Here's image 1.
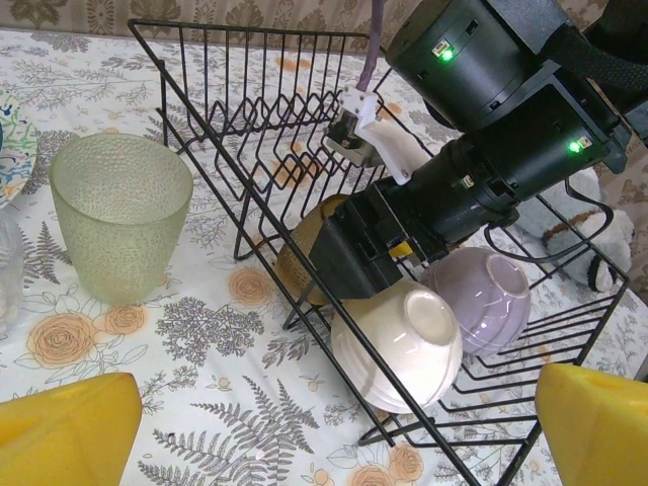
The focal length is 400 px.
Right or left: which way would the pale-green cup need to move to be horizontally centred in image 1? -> right
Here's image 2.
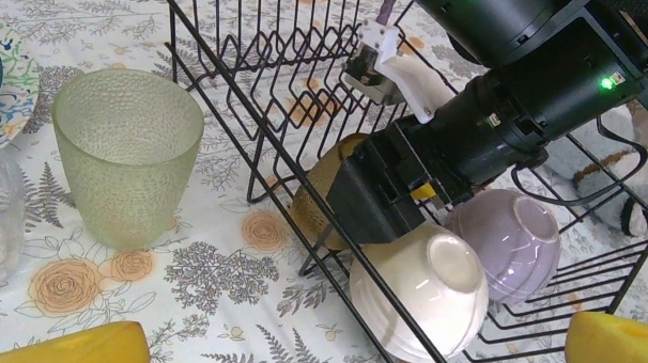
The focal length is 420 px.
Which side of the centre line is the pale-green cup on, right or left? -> left
